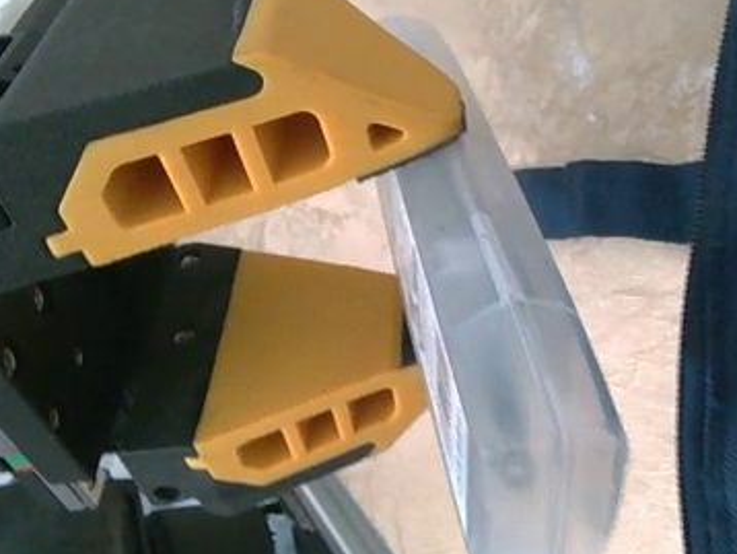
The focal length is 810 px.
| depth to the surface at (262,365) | 16.7 cm |
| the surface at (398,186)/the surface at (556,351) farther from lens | the surface at (398,186) |
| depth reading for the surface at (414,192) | 12.0 cm |
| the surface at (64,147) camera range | 11.0 cm |
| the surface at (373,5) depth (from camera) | 38.9 cm |
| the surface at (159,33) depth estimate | 11.6 cm |
